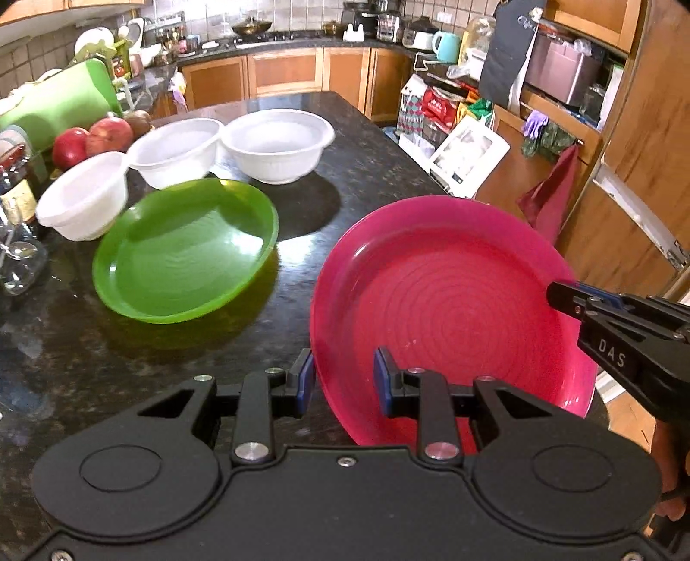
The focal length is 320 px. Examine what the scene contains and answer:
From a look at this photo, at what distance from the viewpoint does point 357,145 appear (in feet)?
1.46

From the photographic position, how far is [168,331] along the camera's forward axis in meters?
0.23

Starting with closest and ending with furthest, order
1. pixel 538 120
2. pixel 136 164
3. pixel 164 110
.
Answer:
pixel 136 164 < pixel 538 120 < pixel 164 110

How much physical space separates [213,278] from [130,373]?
110 millimetres

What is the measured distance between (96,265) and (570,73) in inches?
66.50

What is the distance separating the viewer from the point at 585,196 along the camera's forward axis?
112.5 cm

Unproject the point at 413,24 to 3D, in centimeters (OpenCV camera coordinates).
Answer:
(50.9, -203.3, 191.2)

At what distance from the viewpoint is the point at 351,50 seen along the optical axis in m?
2.24

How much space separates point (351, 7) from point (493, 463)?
349.9cm

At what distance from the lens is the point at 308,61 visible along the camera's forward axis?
2.22 m

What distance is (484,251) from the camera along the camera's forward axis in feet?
0.69

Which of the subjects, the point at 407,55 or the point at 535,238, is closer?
the point at 535,238

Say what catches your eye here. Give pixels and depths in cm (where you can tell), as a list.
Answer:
- pink plate [449,302]: 19.2 cm
- green board [56,104]
- dark counter [216,337]: 23.2 cm
- glass [20,264]
- green plate [186,250]: 28.8 cm

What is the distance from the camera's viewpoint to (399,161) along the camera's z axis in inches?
16.54

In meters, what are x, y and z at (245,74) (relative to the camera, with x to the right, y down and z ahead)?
(-0.833, -1.670, 2.103)

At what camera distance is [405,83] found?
8.418 ft

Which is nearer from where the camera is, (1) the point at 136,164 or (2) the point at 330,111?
(1) the point at 136,164

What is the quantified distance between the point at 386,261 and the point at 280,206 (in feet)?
0.60
